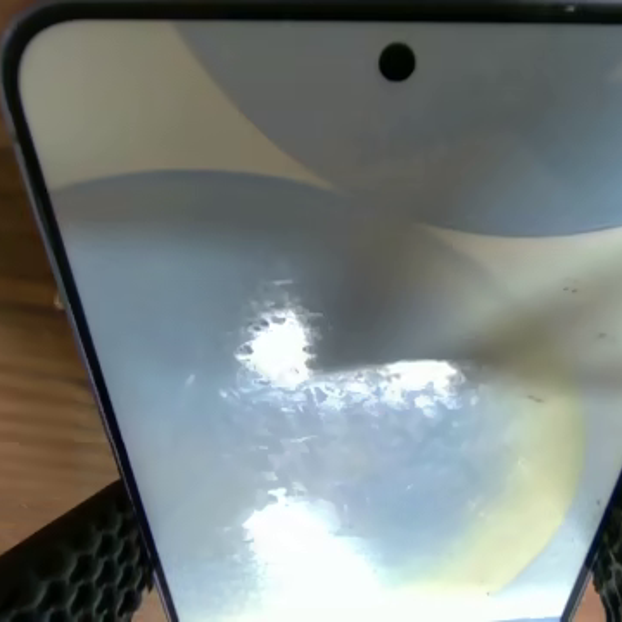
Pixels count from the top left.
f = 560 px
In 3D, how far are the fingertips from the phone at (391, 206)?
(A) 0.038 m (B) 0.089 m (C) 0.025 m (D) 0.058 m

(D) 0.058 m

